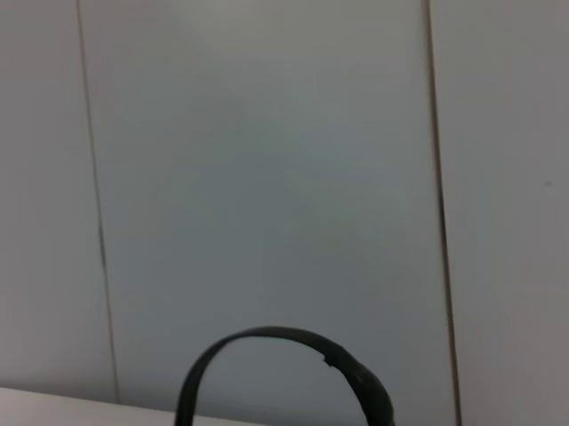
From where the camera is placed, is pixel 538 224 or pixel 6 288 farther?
pixel 6 288

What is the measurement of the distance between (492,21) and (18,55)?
546 millimetres

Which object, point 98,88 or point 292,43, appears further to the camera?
point 98,88

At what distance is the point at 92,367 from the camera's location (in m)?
0.653

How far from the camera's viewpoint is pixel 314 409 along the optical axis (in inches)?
20.45

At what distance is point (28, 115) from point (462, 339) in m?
0.556

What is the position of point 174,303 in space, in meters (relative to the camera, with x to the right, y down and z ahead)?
(-0.127, 0.098, 0.590)

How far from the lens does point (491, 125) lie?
0.413 meters

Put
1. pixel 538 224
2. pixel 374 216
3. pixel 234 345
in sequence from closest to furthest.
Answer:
1. pixel 538 224
2. pixel 374 216
3. pixel 234 345

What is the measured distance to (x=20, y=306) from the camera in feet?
2.266

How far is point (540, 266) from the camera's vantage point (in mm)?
407

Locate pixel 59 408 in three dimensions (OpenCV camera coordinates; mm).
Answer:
(-261, 220, 613)

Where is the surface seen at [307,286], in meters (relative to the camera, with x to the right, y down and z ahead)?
(0.016, 0.068, 0.508)

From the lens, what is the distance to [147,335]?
61.5 centimetres

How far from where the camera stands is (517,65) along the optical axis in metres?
0.400

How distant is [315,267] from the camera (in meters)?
0.502

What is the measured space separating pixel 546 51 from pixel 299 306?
0.297m

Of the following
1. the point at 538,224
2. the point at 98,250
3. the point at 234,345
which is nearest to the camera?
the point at 538,224

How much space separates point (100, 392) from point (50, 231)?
0.205 metres

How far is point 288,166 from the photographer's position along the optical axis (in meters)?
0.506

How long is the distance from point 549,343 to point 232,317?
0.293 m

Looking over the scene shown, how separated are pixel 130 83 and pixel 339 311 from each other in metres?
0.336

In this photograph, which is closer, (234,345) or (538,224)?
(538,224)
